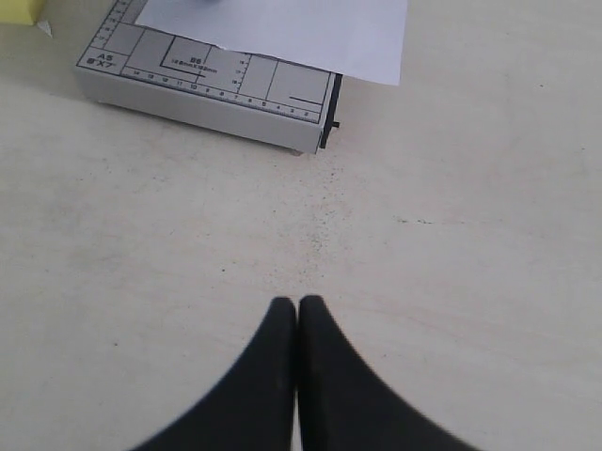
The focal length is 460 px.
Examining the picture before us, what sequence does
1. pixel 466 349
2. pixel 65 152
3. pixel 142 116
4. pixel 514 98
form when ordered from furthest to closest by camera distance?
pixel 514 98 > pixel 142 116 > pixel 65 152 > pixel 466 349

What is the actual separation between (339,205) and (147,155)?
144 mm

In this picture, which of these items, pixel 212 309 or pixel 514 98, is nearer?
pixel 212 309

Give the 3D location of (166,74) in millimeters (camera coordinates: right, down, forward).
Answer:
(-94, -92, 328)

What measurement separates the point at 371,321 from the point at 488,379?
77 millimetres

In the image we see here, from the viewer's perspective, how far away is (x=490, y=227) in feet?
1.115

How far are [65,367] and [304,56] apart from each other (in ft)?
0.847

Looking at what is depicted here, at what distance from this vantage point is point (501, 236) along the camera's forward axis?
337mm

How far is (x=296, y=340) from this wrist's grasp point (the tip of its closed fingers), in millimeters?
26

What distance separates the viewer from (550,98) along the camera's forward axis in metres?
0.417

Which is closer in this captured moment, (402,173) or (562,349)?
(562,349)

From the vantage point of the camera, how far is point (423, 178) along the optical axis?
13.99 inches

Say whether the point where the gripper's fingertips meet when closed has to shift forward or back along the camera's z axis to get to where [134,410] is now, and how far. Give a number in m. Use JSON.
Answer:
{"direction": "forward", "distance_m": 0.133}

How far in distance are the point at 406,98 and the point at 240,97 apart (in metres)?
0.152

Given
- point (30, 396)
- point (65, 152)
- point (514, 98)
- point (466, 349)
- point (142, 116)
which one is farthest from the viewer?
point (514, 98)

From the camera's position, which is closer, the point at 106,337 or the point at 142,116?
the point at 106,337

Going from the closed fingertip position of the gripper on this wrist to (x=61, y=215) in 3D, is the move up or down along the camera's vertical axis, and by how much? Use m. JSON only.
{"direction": "up", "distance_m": 0.025}

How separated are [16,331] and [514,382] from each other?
0.295m

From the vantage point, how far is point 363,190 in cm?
34.4

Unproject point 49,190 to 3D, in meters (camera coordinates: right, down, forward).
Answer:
(-0.168, -0.010, 0.314)

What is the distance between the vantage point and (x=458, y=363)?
11.31 inches

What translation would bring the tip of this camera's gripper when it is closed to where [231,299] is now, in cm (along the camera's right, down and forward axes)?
(-4.2, 2.7, 17.0)

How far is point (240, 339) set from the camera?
279 mm

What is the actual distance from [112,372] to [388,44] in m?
0.302

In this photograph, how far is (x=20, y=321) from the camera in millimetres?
270

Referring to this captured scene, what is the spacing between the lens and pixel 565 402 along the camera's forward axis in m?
0.283

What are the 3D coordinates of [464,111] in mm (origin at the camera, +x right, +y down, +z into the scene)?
(140, -80, 396)
